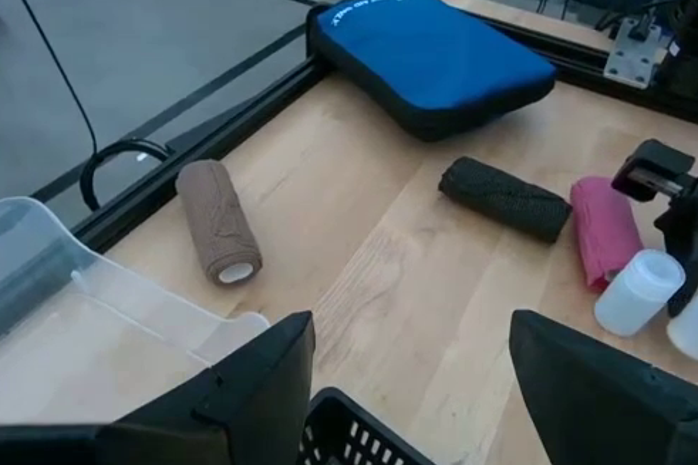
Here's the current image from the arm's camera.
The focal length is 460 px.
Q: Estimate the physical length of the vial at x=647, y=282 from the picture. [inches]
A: 2.6 inches
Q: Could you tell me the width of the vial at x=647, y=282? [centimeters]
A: 3.4 centimeters
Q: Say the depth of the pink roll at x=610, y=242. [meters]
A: 0.340 meters
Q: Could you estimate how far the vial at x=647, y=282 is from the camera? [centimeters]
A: 28.6 centimeters
